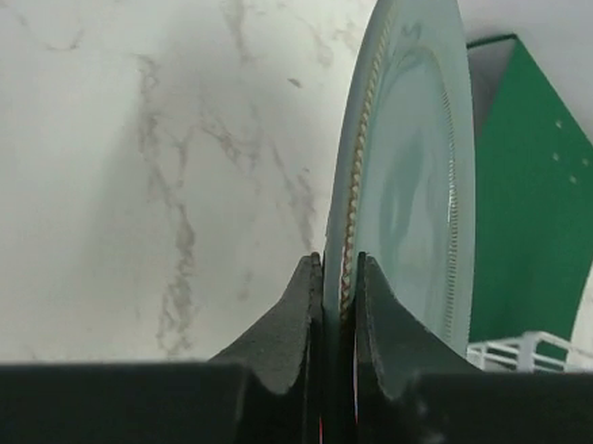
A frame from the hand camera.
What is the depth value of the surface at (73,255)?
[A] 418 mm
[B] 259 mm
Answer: B
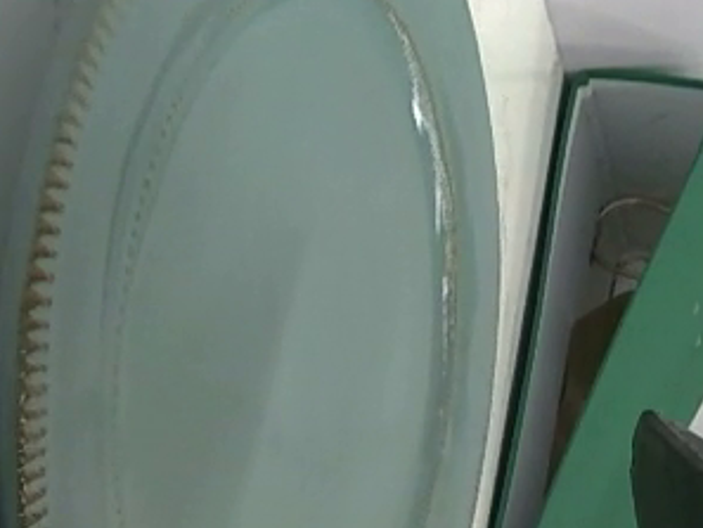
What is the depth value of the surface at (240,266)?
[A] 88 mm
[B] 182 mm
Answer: B
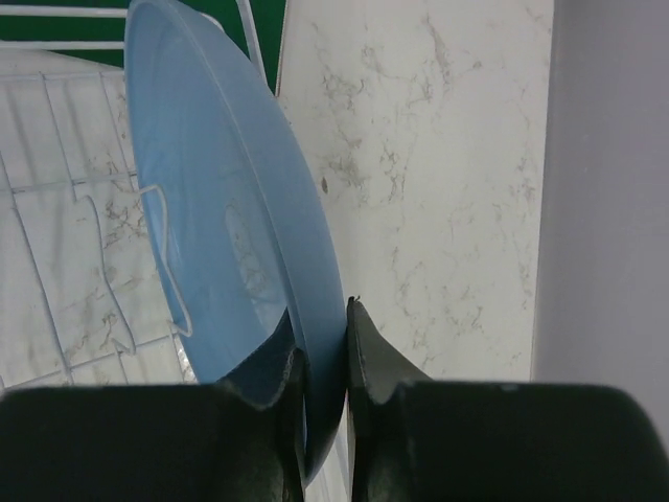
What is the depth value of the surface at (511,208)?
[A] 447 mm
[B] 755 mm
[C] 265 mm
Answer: A
